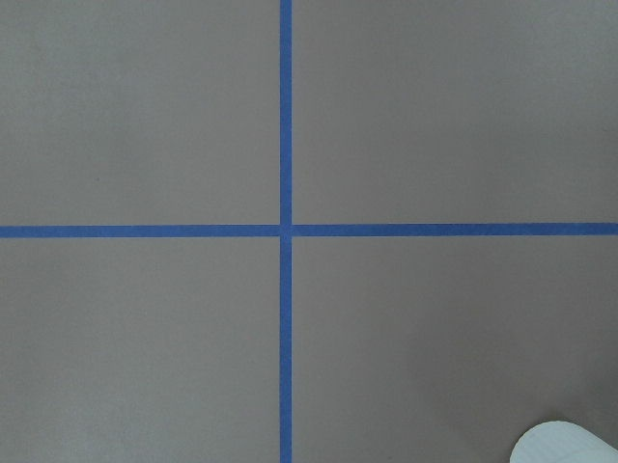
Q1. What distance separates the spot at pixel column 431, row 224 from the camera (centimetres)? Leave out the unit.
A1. 36.4

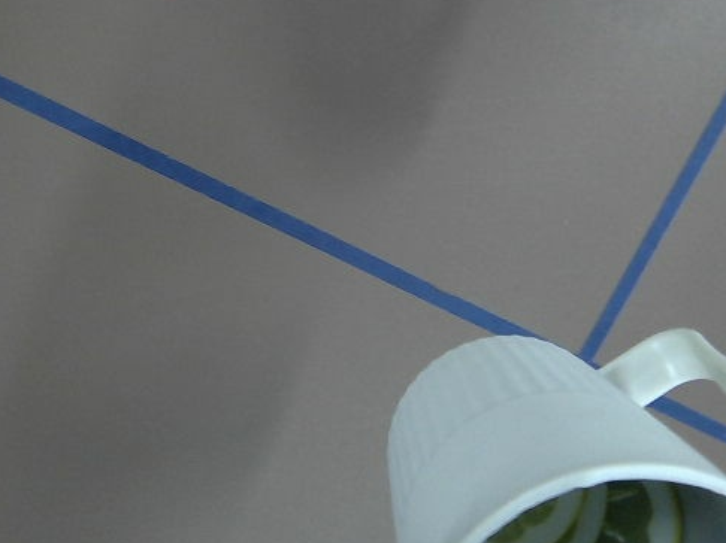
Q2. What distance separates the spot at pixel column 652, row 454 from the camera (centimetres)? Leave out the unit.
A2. 14.1

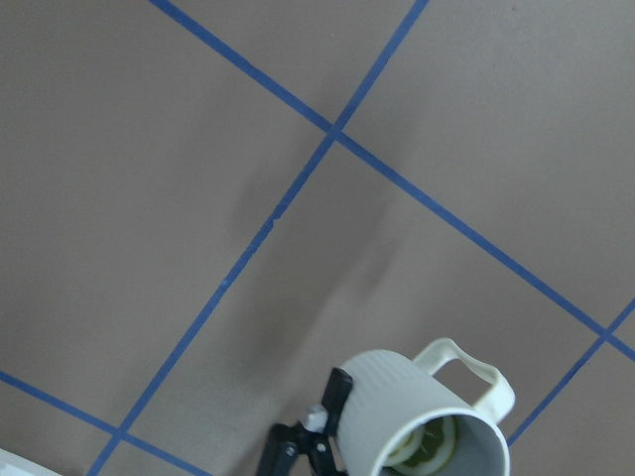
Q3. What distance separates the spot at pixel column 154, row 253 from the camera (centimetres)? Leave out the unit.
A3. 45.3

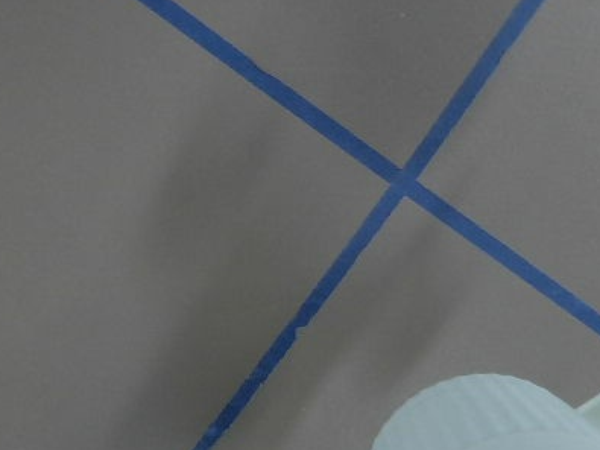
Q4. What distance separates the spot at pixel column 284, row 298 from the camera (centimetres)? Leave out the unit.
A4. 39.8

